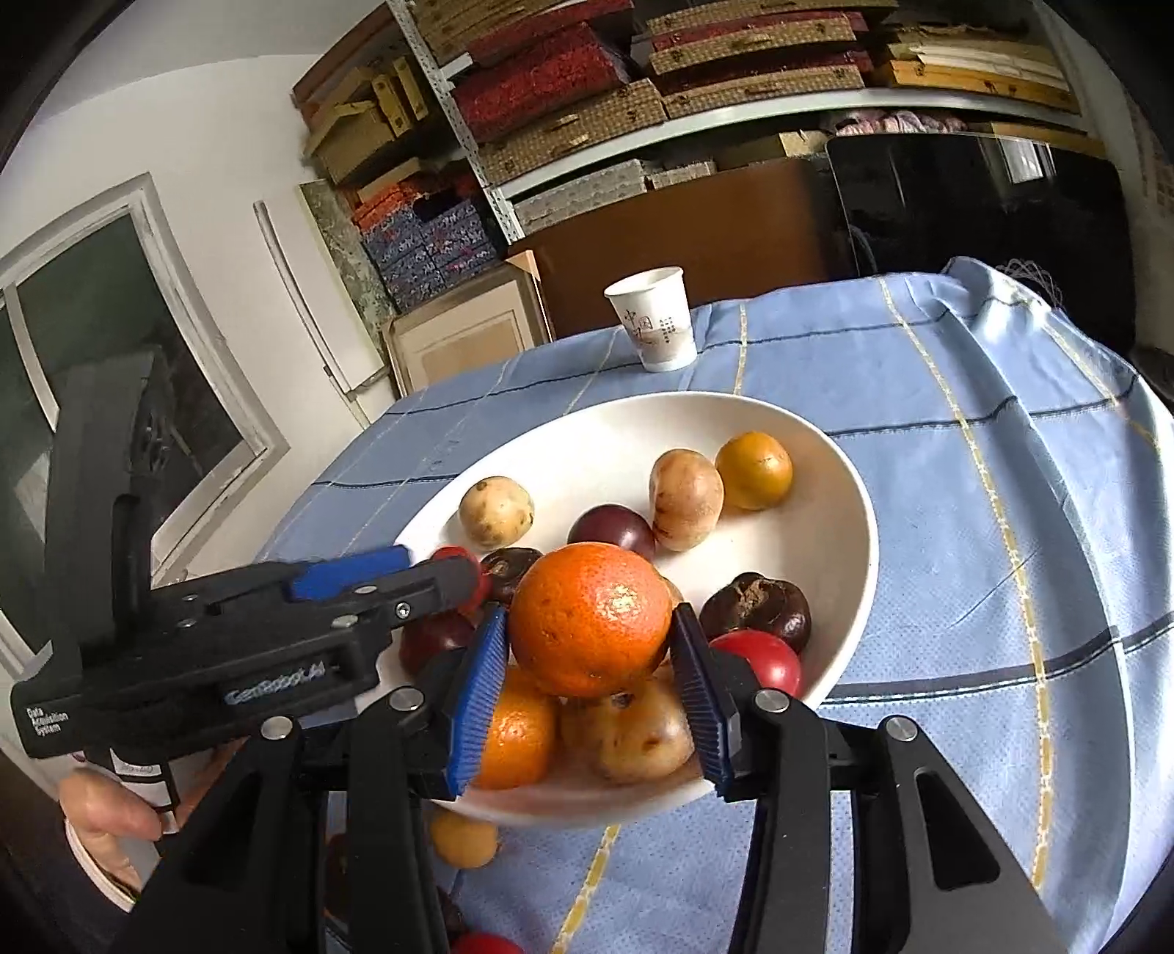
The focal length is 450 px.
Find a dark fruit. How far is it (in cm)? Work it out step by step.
Position in the image: (617, 525)
Endpoints: (576, 520), (654, 536)
Span in the image = √((654 - 576)² + (536 - 520)²) = 80 px
True span ≈ 3.6 cm
Depth = focal length · true span / span in the image = 450 · 3.6 / 80 = 20.2 cm
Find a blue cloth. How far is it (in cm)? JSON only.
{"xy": [923, 372], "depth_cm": 25.5}
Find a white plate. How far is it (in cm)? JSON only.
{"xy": [817, 541], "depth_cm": 17.7}
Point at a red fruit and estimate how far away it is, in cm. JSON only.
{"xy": [772, 660], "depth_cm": 11.3}
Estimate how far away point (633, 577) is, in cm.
11.2
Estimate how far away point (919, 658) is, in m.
0.131
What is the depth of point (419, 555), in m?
0.267
